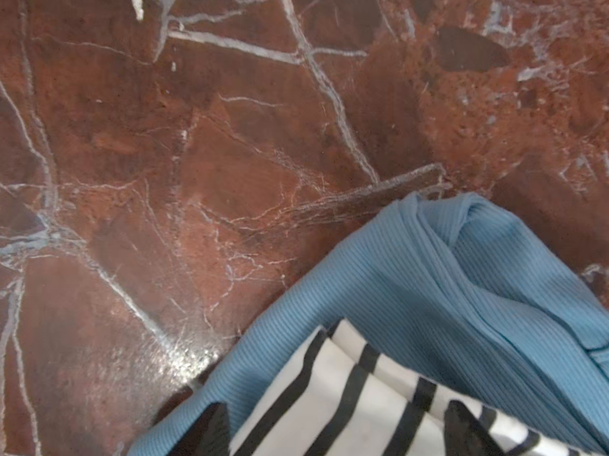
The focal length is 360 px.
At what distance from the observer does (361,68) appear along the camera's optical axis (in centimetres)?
13.2

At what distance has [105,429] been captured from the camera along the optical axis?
0.524 feet

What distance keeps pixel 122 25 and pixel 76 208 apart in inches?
2.66

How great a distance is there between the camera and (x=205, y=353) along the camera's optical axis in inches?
5.97

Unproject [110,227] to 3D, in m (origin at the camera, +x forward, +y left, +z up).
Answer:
(0.148, 0.075, 0.001)

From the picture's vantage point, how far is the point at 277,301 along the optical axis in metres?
0.136

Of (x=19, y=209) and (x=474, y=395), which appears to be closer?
(x=474, y=395)

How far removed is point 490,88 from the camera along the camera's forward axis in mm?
129

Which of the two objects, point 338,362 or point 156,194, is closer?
point 338,362

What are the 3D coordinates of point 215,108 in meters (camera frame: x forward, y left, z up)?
(0.139, 0.033, 0.042)

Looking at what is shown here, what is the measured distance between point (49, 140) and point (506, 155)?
0.174 m

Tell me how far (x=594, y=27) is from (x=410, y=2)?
0.068 m

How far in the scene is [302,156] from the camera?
13.8cm

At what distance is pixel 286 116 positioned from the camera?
0.449 feet

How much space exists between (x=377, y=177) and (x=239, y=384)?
8.8cm

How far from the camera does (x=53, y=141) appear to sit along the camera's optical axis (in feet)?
0.478
